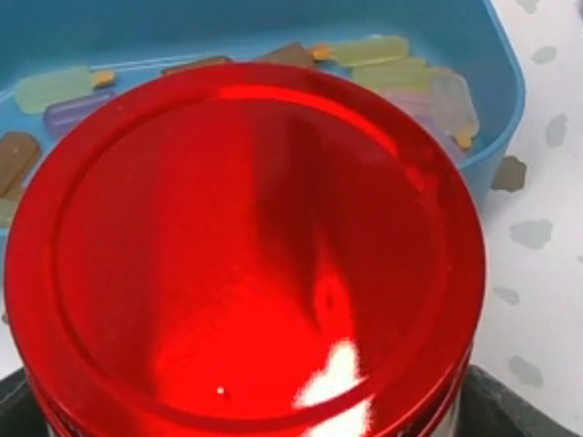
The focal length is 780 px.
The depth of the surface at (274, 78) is 0.115 metres.
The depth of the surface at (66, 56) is 0.288 metres.
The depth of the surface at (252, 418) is 0.089 metres.
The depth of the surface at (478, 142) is 0.266 metres.
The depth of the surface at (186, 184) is 0.105 metres.
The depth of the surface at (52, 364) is 0.091 metres.
